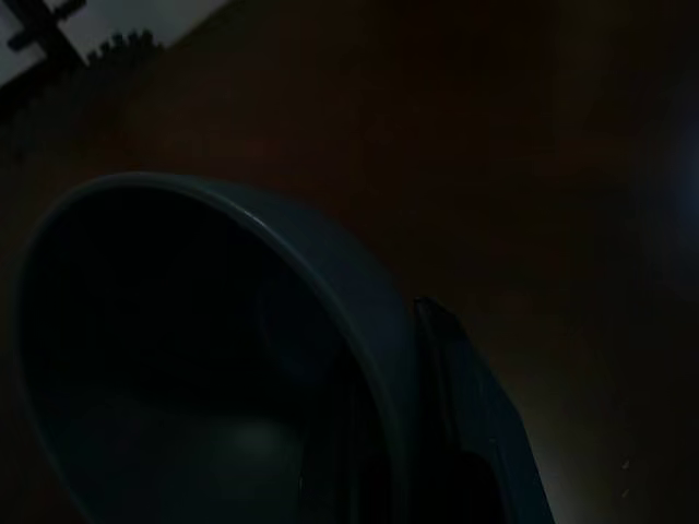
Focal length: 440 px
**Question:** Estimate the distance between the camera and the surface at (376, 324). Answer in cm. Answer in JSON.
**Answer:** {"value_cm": 6.9}

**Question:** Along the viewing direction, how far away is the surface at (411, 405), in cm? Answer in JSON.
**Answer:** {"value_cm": 6.9}

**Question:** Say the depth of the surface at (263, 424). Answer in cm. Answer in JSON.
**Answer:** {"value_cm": 13.5}

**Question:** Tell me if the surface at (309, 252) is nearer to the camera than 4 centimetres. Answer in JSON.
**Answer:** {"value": false}

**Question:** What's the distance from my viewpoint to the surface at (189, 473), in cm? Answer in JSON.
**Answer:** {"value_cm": 11.9}

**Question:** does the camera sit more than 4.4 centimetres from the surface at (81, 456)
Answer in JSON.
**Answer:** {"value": true}

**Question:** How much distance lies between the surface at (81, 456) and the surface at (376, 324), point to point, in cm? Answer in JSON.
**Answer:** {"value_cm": 8.2}

